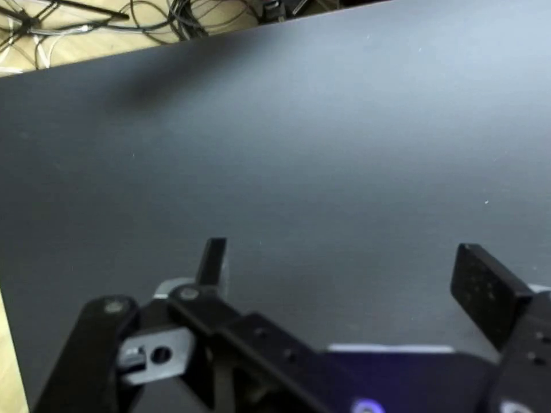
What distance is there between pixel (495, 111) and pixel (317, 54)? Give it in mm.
about 185 millimetres

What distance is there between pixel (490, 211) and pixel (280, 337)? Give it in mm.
about 413 millimetres

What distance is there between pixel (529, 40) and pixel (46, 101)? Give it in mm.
about 519 millimetres

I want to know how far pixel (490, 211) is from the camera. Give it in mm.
about 439 millimetres

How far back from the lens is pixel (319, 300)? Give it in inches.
about 18.8 inches

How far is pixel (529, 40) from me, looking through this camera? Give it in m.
about 0.410 metres

